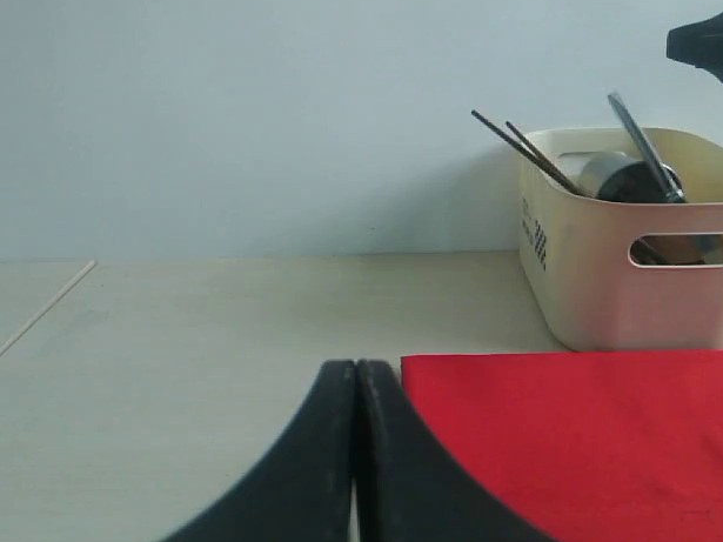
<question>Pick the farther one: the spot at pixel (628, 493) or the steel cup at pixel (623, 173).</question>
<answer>The steel cup at pixel (623, 173)</answer>
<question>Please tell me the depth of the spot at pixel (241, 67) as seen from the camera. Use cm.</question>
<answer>57.8 cm</answer>
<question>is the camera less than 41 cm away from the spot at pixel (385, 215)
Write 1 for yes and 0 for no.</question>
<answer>0</answer>
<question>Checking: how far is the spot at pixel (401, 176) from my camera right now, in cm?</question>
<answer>63.3 cm</answer>
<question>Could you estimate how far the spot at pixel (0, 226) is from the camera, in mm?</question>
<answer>677 mm</answer>
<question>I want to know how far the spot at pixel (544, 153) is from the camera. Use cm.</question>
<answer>61.4 cm</answer>
